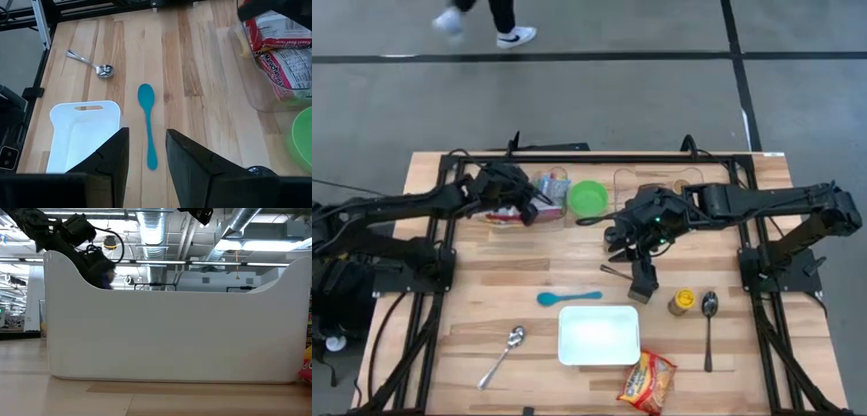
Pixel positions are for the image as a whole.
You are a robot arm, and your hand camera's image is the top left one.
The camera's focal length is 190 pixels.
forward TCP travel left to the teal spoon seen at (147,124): 25.6cm.
